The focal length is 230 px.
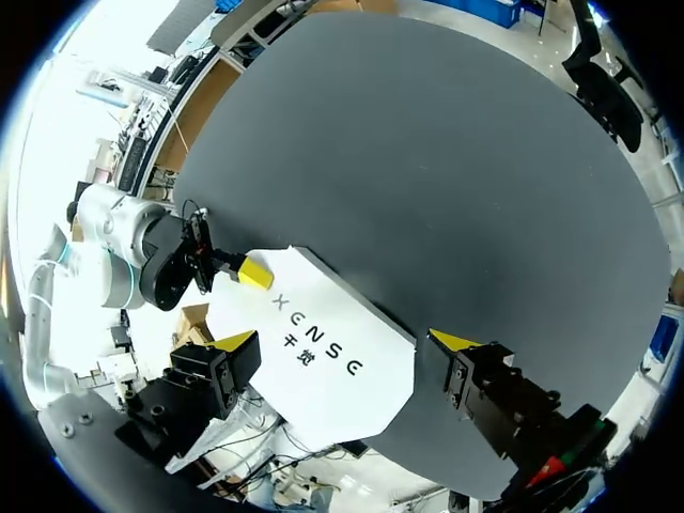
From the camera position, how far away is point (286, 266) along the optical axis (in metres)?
0.267

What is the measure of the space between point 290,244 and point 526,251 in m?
0.325

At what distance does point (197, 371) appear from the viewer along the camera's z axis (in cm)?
5.7

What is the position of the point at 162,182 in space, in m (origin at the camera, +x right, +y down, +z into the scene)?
(-1.917, -0.789, 1.701)

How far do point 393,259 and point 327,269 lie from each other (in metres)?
0.084

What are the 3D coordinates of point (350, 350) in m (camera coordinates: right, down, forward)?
(0.006, 0.100, 0.229)

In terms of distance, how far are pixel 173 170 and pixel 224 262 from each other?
4.552ft

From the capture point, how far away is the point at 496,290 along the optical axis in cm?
22.4

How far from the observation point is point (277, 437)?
88.1cm

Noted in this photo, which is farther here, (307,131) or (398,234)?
(307,131)

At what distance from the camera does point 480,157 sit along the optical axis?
0.231m

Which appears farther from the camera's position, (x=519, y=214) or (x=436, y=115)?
(x=436, y=115)

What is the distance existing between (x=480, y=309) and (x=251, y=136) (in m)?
0.481

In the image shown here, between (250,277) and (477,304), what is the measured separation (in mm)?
264

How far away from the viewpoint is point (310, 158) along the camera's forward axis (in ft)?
1.048

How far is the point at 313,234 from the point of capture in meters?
0.312

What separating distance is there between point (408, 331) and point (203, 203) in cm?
47.1

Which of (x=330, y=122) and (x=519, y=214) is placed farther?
(x=330, y=122)

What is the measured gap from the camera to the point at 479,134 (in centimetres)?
23.0

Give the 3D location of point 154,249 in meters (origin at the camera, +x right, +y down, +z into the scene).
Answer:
(-0.218, -0.008, 0.190)

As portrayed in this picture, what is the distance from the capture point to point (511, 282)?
0.710 ft

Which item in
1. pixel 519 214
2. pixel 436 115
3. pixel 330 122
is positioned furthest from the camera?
pixel 330 122

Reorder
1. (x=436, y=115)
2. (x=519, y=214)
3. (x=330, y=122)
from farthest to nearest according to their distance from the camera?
1. (x=330, y=122)
2. (x=436, y=115)
3. (x=519, y=214)
